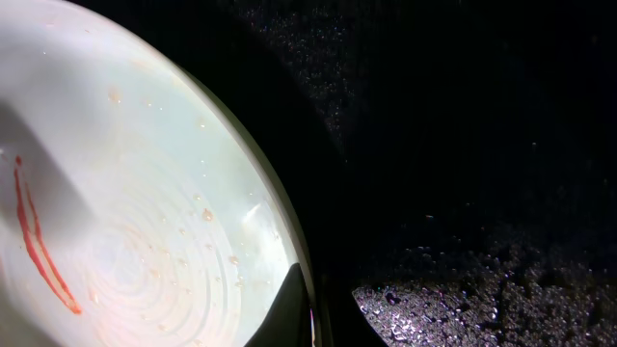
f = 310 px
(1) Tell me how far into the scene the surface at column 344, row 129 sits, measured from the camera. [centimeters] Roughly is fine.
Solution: approx. 9 centimeters
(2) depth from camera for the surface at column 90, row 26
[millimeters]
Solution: approx. 102 millimeters
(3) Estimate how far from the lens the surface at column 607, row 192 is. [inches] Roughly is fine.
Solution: approx. 3 inches
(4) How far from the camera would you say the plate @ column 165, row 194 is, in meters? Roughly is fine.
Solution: approx. 0.11 meters
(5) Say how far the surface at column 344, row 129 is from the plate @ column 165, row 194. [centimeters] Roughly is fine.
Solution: approx. 7 centimeters
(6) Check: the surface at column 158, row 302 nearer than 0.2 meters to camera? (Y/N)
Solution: Y
